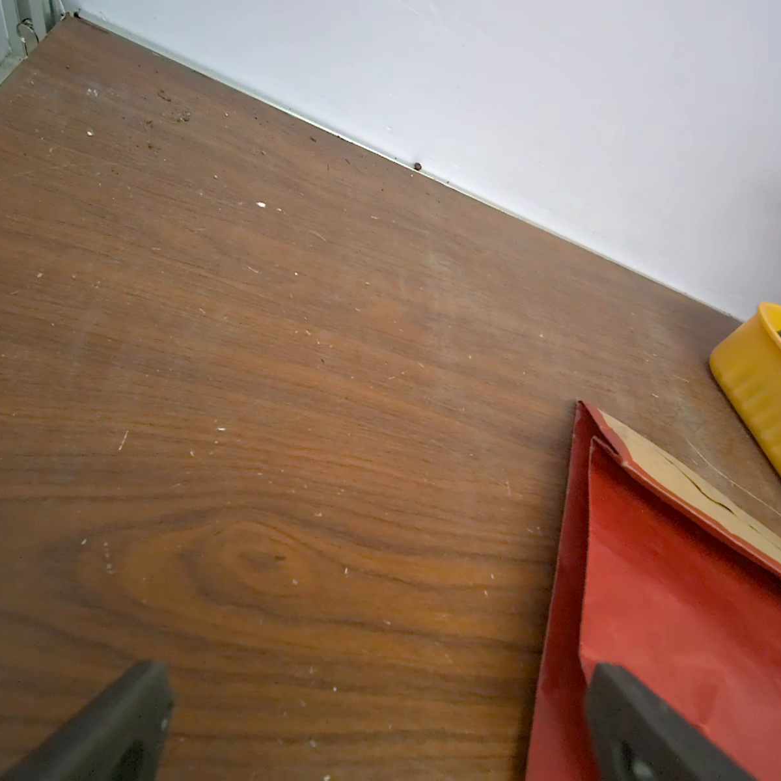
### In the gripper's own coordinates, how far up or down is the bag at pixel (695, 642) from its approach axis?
It's 0.119 m down in the gripper's frame.

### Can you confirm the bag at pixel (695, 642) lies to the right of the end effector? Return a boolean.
True

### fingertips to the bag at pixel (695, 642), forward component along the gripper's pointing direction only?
Looks like 0.090 m.

